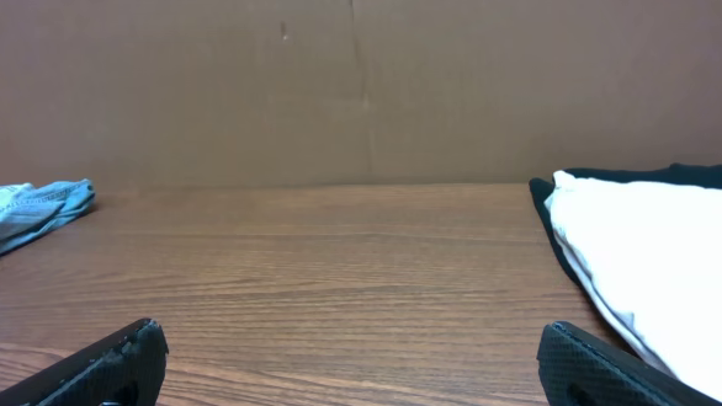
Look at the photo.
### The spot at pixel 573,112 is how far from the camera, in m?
0.558 m

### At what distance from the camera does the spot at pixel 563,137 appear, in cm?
57.7 cm

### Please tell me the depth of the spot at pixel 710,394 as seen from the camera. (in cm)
23.4 cm

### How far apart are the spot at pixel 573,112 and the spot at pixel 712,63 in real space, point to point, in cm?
16.4 cm

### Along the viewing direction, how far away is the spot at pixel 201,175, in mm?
698 mm

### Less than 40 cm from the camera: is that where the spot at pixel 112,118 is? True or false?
false

